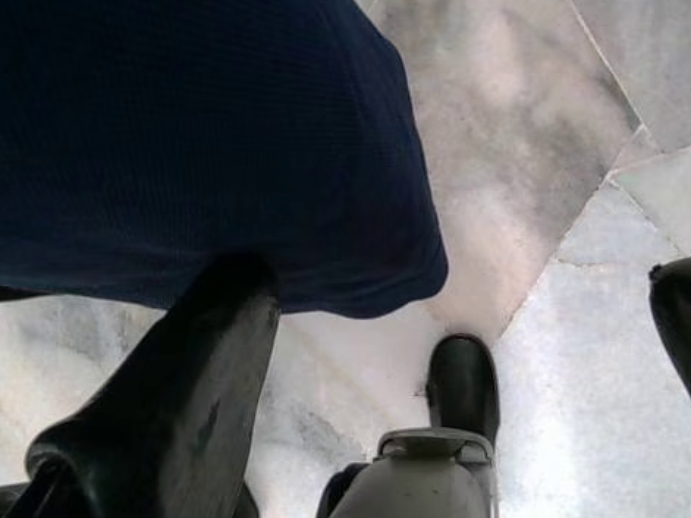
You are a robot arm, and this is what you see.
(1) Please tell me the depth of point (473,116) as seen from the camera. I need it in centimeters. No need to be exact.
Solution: Its depth is about 60 cm.
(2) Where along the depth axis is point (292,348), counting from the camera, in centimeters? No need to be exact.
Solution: Approximately 64 cm.
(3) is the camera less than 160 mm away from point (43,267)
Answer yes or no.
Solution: yes
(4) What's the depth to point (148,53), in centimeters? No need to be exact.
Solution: I'd say 7 cm.
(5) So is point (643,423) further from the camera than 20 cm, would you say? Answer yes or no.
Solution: yes
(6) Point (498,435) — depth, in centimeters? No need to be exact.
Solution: Approximately 60 cm.
